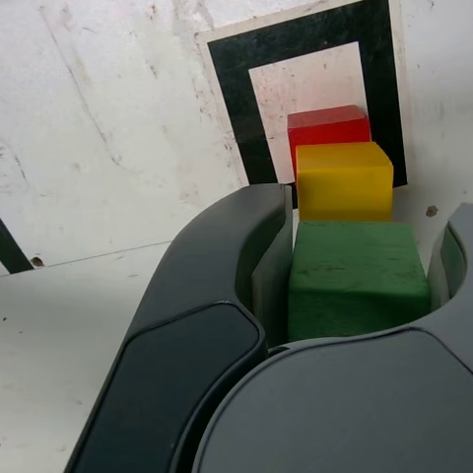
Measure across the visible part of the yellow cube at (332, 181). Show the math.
True size ≈ 3.8 cm
Edges: (298, 181), (392, 181)
Apparent size = 392 - 298 = 94 px
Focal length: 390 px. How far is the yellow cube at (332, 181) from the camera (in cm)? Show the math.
Distance from the camera = focal length * true size / apparent size = 390 * 3.8 / 94 = 15.8 cm
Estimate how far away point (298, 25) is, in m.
0.20
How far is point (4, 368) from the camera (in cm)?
33.1
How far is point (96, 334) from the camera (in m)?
0.31
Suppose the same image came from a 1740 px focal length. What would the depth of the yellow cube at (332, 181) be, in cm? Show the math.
Distance from the camera = focal length * true size / apparent size = 1740 * 3.8 / 94 = 70.3 cm
